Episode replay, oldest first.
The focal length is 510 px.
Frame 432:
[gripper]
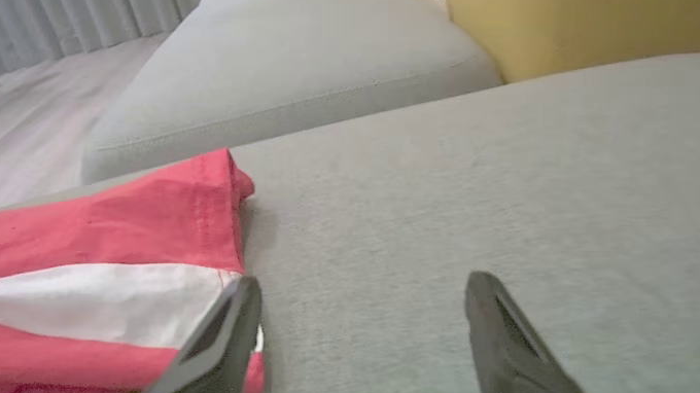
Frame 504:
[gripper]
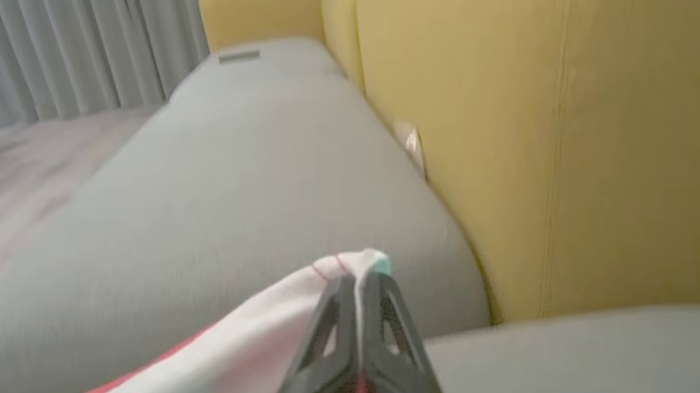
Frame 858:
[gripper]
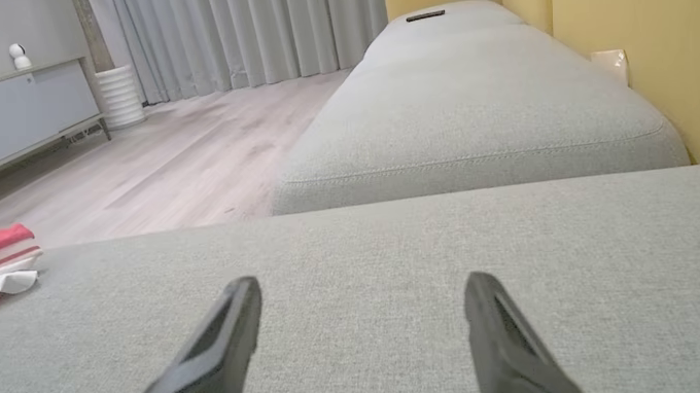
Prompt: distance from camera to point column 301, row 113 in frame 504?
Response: It's roughly 1021 millimetres from the lens.

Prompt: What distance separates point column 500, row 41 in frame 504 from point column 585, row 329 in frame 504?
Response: It's about 262 millimetres.

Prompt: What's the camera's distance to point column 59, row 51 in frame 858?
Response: That's 3326 millimetres.

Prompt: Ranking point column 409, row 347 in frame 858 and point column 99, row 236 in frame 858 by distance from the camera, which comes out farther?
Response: Probably point column 99, row 236 in frame 858.

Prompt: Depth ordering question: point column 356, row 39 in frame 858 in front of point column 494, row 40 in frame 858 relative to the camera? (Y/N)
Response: N

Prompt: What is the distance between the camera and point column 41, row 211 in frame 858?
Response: Point column 41, row 211 in frame 858 sits about 2038 millimetres away.

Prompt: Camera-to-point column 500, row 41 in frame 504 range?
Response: 466 millimetres.

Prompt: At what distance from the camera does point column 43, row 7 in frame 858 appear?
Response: 3247 millimetres from the camera.

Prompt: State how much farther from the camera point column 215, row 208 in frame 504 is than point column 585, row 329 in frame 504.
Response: Something like 283 millimetres.

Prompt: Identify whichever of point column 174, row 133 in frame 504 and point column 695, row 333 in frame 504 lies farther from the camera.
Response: Point column 174, row 133 in frame 504 is farther.

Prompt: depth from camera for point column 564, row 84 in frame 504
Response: It's about 409 millimetres away.

